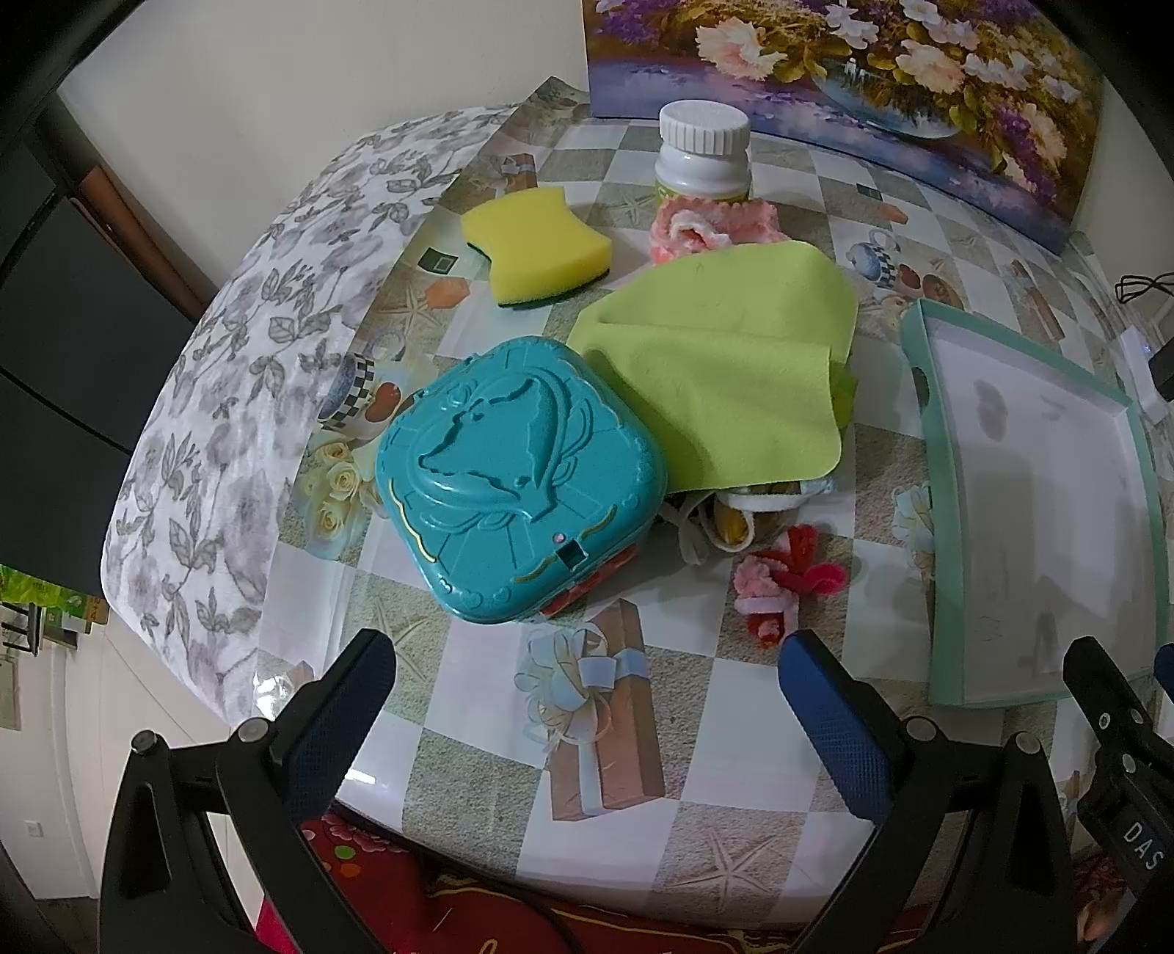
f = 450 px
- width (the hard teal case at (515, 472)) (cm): 7.8
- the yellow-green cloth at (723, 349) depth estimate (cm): 12.8
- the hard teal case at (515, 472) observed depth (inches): 5.0
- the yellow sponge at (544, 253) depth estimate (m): 0.236
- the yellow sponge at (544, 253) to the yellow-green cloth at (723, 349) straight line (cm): 16.2
